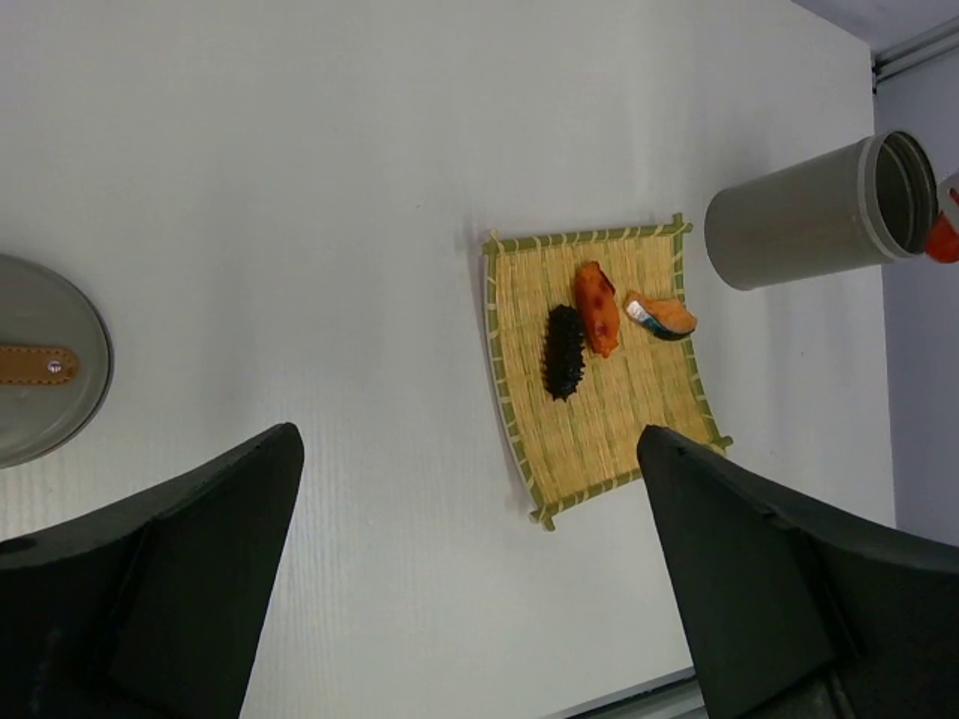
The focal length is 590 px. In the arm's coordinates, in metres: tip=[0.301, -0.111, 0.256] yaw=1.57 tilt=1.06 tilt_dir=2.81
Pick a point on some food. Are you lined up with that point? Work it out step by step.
Food: pixel (594, 288)
Spot straight below the gripper: (280, 430)
Gap right in the picture ≈ 0.229 m
Gap up in the picture ≈ 0.113 m
Picture right, in the arm's axes = (cos(yaw), sin(yaw)) = (cos(1.57), sin(1.57)) = (0.001, 1.000)
Picture up, in the arm's axes = (-sin(yaw), cos(yaw)) = (-1.000, 0.001)
Move = gap right × picture right + gap up × picture up = 0.229 × (0.001, 1.000) + 0.113 × (-1.000, 0.001) = (-0.113, 0.229) m
New position = tip + move = (0.301, -0.111) + (-0.113, 0.229) = (0.188, 0.118) m
Length of the move = √((-0.113)² + 0.229²) = 0.255 m
Lined up (within 0.02 m)? 0.255 ≥ 0.02, so no
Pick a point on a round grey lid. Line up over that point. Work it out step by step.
Round grey lid: pixel (45, 313)
Spot straight below the gripper: (280, 430)
Gap right in the picture ≈ -0.121 m
Gap up in the picture ≈ 0.057 m
Picture right, in the arm's axes = (cos(yaw), sin(yaw)) = (cos(1.57), sin(1.57)) = (0.001, 1.000)
Picture up, in the arm's axes = (-sin(yaw), cos(yaw)) = (-1.000, 0.001)
Move = gap right × picture right + gap up × picture up = -0.121 × (0.001, 1.000) + 0.057 × (-1.000, 0.001) = (-0.057, -0.121) m
New position = tip + move = (0.301, -0.111) + (-0.057, -0.121) = (0.244, -0.232) m
Length of the move = √((-0.057)² + (-0.121)²) = 0.134 m
Lined up to begin with (within 0.02 m)? 0.134 ≥ 0.02, so no
